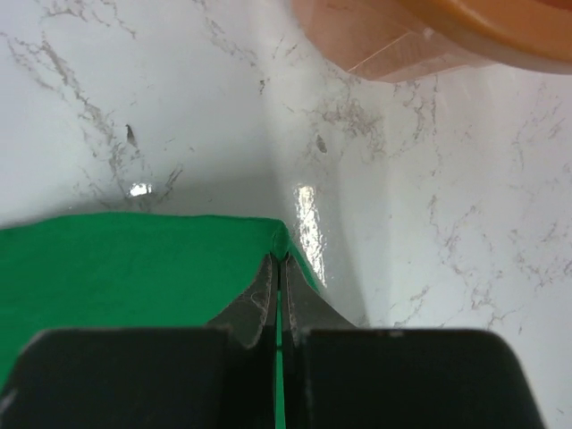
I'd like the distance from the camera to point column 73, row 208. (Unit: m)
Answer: approximately 0.237 m
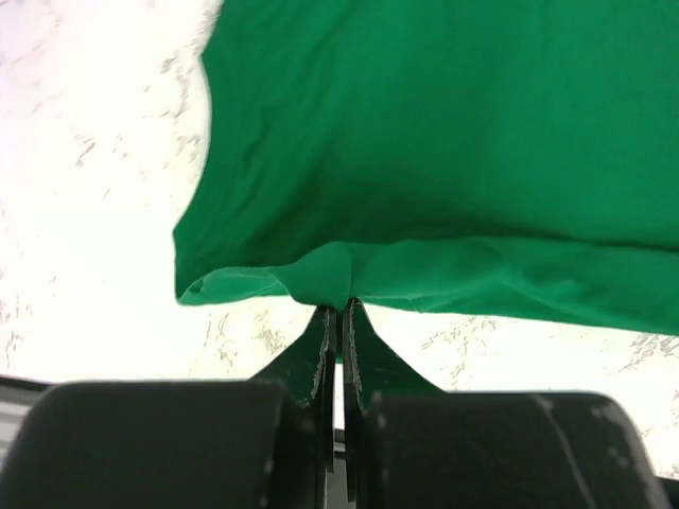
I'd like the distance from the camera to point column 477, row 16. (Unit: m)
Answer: approximately 0.283 m
